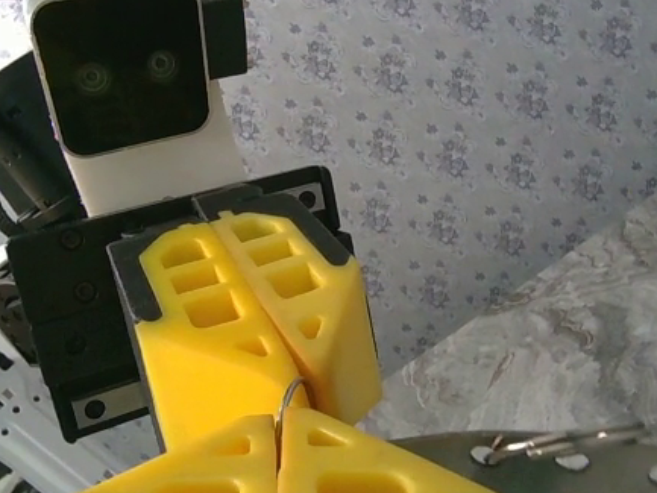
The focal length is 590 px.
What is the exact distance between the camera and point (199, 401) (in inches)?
4.41

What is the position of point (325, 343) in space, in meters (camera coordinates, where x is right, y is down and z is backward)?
(-0.001, 0.018, -0.111)

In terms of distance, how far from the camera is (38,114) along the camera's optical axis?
21.1cm

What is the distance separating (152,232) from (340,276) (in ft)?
0.201

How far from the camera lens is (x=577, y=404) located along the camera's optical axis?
1.757 feet

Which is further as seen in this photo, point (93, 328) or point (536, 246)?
point (536, 246)

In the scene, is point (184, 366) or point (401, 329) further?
point (401, 329)

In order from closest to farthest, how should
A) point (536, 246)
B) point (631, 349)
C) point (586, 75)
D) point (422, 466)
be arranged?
1. point (422, 466)
2. point (631, 349)
3. point (586, 75)
4. point (536, 246)

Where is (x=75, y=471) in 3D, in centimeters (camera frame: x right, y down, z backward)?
(-20.5, 18.2, -46.8)

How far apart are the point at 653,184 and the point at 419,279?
12.27 inches

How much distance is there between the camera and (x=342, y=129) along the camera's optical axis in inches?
28.41

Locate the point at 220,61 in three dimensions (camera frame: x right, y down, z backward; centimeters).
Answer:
(-3.0, -5.2, -16.2)

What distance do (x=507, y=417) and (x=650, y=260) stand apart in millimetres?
220

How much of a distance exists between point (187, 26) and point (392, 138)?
59.5cm

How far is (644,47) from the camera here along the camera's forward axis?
0.725 m

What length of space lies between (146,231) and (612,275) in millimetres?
593

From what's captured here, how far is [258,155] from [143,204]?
55.9 centimetres

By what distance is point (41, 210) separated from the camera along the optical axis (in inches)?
9.05

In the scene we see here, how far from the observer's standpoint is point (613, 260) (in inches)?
26.12

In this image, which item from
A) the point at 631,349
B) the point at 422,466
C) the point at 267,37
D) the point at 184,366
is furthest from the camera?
the point at 267,37

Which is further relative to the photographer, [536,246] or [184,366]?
[536,246]

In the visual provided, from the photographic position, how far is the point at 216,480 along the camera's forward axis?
72mm

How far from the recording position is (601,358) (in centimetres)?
56.0
